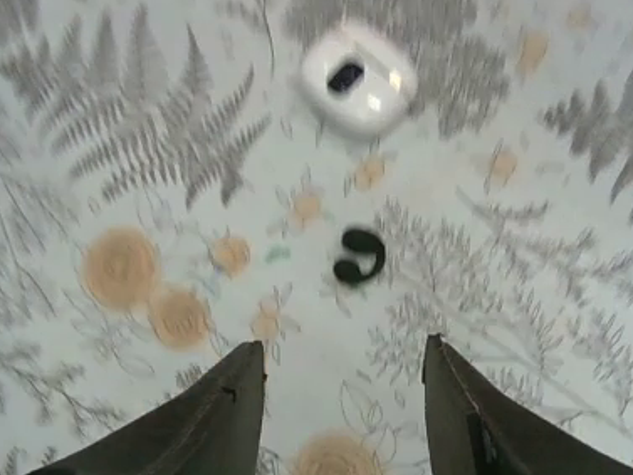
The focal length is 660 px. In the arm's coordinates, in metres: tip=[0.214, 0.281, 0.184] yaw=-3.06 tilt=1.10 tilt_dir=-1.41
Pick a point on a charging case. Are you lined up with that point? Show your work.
Charging case: at (358, 79)
Where the gripper would land if lowered vertically: (399, 389)
Offset right in the image ≈ -0.014 m
Offset up in the image ≈ 0.137 m
Image right, in the arm's axes = (cos(yaw), sin(yaw)) = (cos(-3.06), sin(-3.06)) = (-0.997, -0.082)
Image up, in the arm's axes = (-sin(yaw), cos(yaw)) = (0.082, -0.997)
Move = offset right × image right + offset up × image up = -0.014 × (-0.997, -0.082) + 0.137 × (0.082, -0.997) = (0.025, -0.135) m
Target = tip + move = (0.214, 0.281) + (0.025, -0.135) = (0.239, 0.146) m
Length of the move = √(0.025² + (-0.135)²) = 0.137 m
Lined up (within 0.02 m)? 0.137 ≥ 0.02, so no
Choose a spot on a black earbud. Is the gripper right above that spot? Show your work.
Black earbud: at (358, 240)
Where the gripper would land if lowered vertically: (399, 389)
Offset right in the image ≈ -0.017 m
Offset up in the image ≈ 0.069 m
Image right, in the arm's axes = (cos(yaw), sin(yaw)) = (cos(-3.06), sin(-3.06)) = (-0.997, -0.082)
Image up, in the arm's axes = (-sin(yaw), cos(yaw)) = (0.082, -0.997)
Move = offset right × image right + offset up × image up = -0.017 × (-0.997, -0.082) + 0.069 × (0.082, -0.997) = (0.023, -0.067) m
Target = tip + move = (0.214, 0.281) + (0.023, -0.067) = (0.237, 0.214) m
Length of the move = √(0.023² + (-0.067)²) = 0.071 m
Lined up (within 0.02 m)? 0.071 ≥ 0.02, so no
